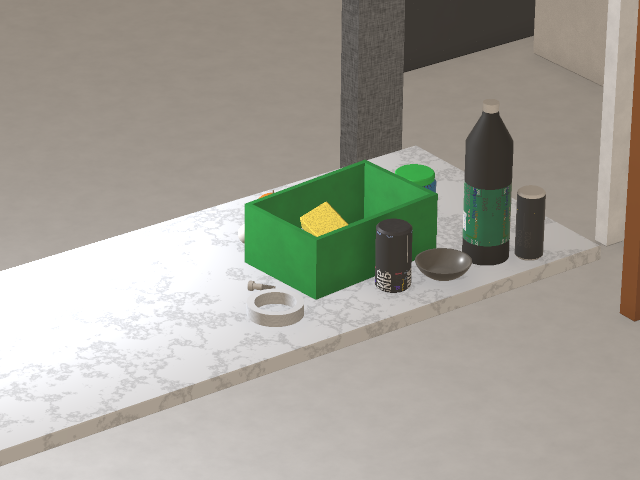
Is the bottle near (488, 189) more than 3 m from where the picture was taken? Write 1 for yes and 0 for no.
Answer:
1
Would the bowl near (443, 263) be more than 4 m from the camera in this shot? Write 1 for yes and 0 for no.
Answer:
1
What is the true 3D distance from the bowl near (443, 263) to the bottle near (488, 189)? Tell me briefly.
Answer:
Roughly 0.17 m in a straight line.
